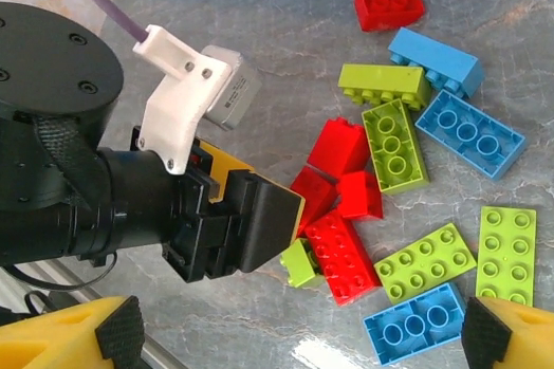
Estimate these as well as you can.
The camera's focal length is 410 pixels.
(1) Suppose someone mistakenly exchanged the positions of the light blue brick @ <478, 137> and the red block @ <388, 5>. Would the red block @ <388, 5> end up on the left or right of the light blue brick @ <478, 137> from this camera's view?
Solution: right
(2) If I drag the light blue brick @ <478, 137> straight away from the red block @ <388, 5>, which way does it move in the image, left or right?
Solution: right
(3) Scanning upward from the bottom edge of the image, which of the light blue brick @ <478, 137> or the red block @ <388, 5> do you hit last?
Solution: the red block
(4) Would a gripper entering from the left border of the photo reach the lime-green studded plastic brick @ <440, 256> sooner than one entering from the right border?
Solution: no
